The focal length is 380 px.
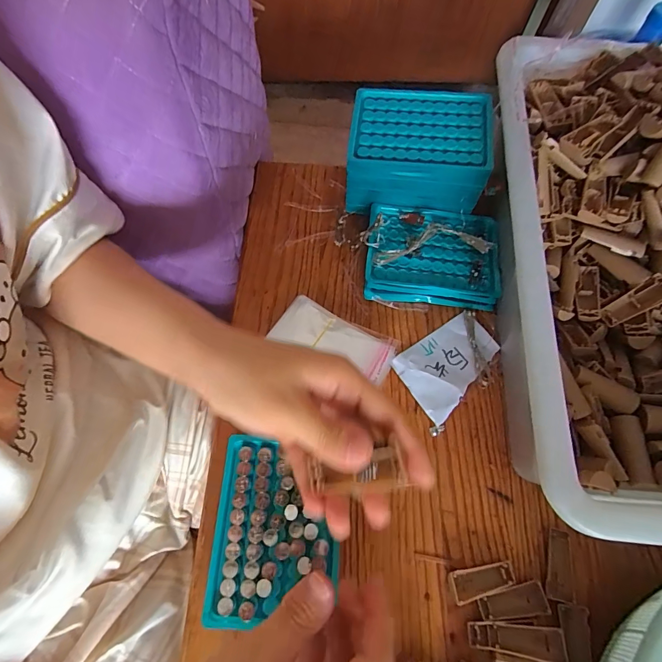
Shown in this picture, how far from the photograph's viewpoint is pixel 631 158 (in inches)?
11.66

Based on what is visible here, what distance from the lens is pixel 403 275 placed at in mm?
376

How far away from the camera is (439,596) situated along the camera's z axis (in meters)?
0.293

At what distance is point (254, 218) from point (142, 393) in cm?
21.2

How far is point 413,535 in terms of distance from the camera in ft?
1.013

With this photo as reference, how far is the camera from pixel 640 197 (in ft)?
0.969

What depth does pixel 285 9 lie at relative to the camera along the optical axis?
1187 mm

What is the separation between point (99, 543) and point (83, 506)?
35 mm

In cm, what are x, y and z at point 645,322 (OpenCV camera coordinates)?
(24.3, -0.6, 29.6)

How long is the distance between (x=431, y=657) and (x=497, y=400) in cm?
20.1

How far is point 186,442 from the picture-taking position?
0.345m

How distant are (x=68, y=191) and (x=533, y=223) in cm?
32.8

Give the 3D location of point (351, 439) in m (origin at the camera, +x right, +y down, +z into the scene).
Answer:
(0.010, 0.051, 0.180)

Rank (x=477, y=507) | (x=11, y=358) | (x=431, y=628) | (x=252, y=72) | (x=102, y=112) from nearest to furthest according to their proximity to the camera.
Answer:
(x=11, y=358)
(x=102, y=112)
(x=431, y=628)
(x=477, y=507)
(x=252, y=72)

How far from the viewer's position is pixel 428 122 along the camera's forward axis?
36.2 centimetres

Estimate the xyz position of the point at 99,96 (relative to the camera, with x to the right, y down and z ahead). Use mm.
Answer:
(-147, -149, 243)

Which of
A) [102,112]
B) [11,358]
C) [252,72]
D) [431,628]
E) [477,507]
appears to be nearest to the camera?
[11,358]

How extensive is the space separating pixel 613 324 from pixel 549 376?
106 mm

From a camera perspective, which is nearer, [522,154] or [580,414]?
[580,414]

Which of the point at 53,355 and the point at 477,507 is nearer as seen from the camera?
the point at 53,355

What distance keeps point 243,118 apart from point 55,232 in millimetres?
204

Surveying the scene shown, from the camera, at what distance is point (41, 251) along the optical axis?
253 mm
